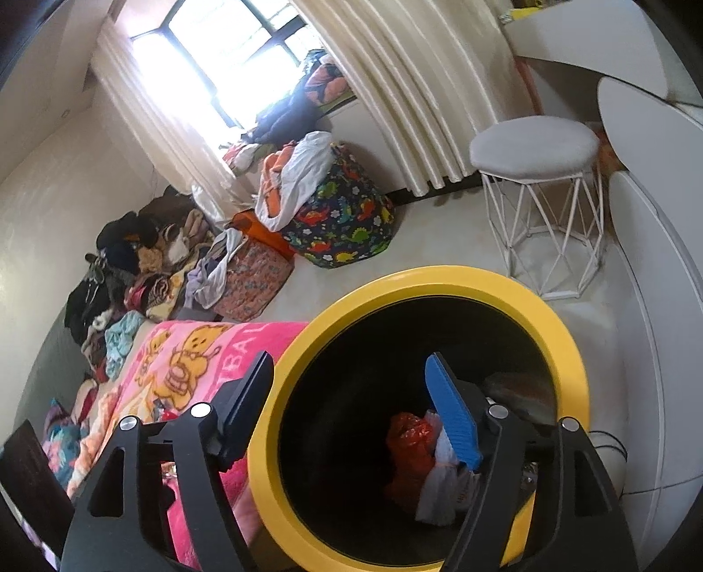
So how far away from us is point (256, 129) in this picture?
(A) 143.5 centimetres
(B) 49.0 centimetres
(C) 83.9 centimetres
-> (A) 143.5 centimetres
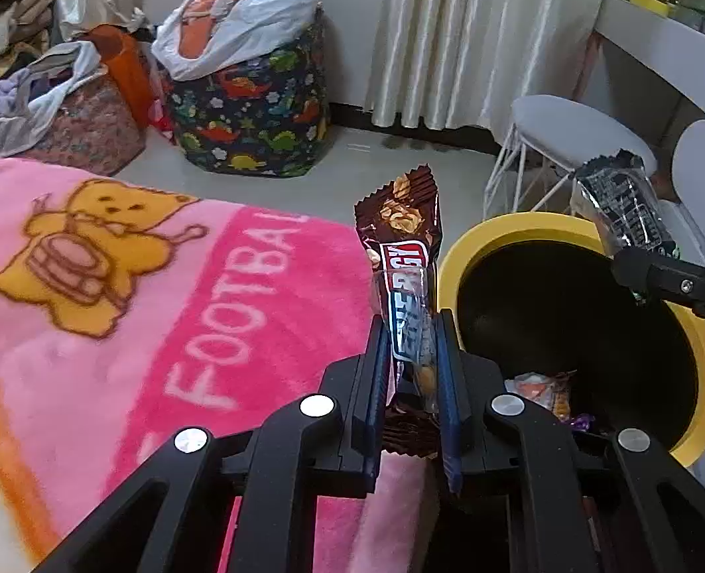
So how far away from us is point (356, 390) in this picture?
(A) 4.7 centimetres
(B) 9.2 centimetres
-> (B) 9.2 centimetres
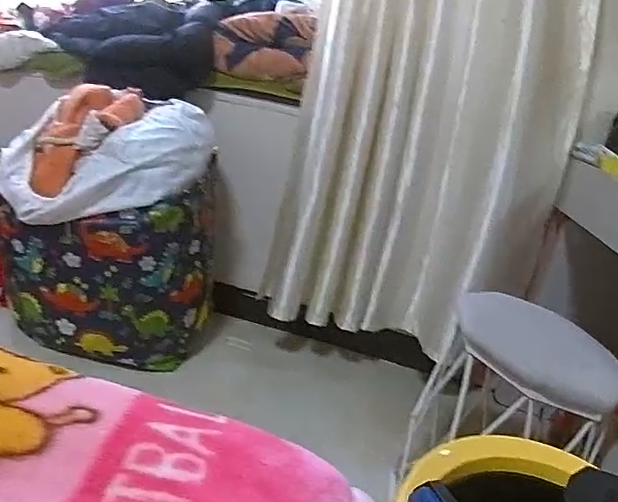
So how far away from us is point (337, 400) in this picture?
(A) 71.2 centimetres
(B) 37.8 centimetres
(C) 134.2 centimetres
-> (C) 134.2 centimetres
